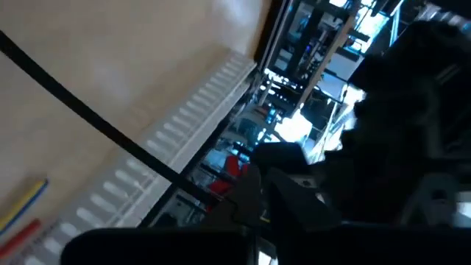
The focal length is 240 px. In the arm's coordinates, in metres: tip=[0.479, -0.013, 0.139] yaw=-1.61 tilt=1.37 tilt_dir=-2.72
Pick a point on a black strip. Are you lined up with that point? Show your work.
Black strip: at (12, 51)
Spot straight below the gripper: (29, 66)
Error right in the image ≈ 0.004 m
Error up in the image ≈ 0.009 m
Image right, in the arm's axes = (cos(yaw), sin(yaw)) = (cos(-1.61), sin(-1.61)) = (-0.039, -0.999)
Image up, in the arm's axes = (-sin(yaw), cos(yaw)) = (0.999, -0.039)
Move = error right * image right + error up * image up = 0.004 * (-0.039, -0.999) + 0.009 * (0.999, -0.039) = (0.009, -0.004) m
Target = tip + move = (0.479, -0.013) + (0.009, -0.004) = (0.488, -0.017) m
Length of the move = sqrt(0.009^2 + (-0.004)^2) = 0.010 m
Lined up (within 0.02 m)? 0.010 < 0.02, so yes
